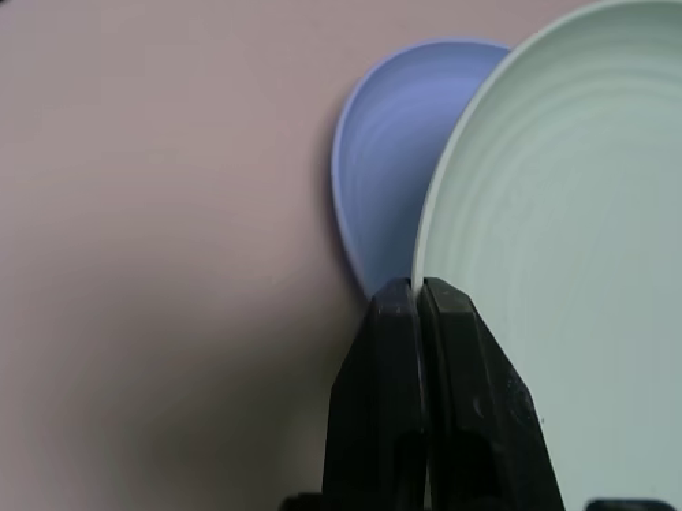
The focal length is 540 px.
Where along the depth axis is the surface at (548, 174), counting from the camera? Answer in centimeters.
about 13.7 cm

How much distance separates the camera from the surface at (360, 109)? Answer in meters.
about 0.227 m

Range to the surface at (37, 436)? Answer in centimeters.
about 15.5 cm

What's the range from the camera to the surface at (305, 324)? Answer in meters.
about 0.195 m

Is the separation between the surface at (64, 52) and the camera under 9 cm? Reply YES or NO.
NO

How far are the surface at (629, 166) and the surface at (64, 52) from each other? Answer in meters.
about 0.206 m

